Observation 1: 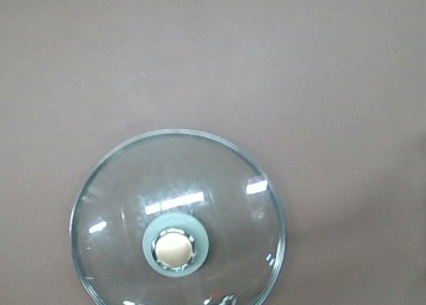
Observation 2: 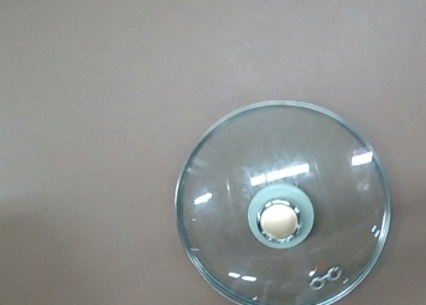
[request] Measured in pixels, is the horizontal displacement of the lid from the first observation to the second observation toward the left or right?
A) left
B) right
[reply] B)
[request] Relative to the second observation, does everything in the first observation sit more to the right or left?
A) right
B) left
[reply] B)
